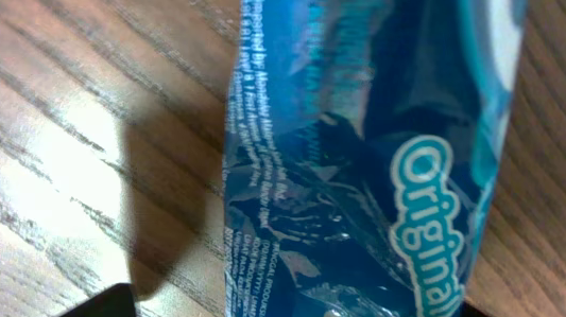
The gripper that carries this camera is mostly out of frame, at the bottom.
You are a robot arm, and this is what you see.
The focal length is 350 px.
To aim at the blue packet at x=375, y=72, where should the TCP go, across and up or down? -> Right: 15 mm and up: 65 mm
